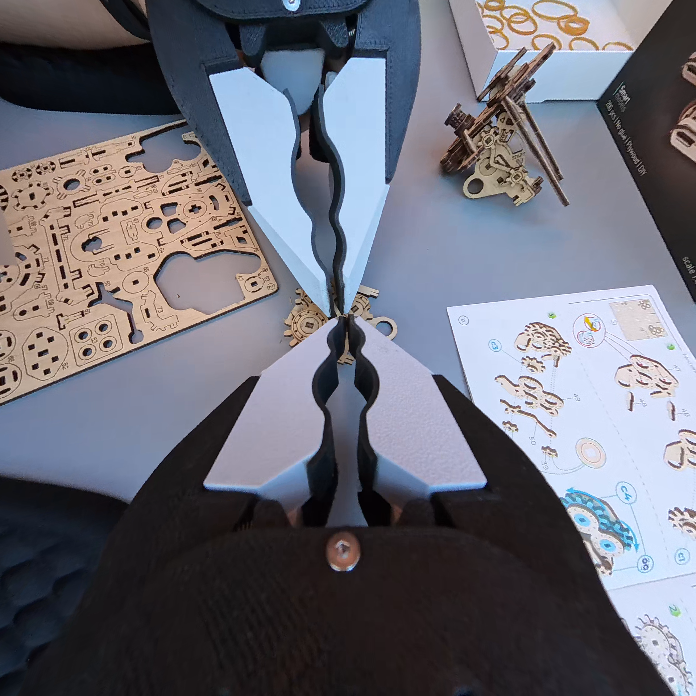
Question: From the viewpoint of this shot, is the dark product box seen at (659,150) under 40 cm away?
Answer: Yes.

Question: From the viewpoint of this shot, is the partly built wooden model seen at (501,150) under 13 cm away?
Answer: No.

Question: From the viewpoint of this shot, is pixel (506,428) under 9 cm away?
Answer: No.

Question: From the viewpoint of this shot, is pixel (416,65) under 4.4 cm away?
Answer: No.

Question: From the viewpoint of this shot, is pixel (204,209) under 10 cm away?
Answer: No.

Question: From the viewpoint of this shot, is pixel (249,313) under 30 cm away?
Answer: Yes.

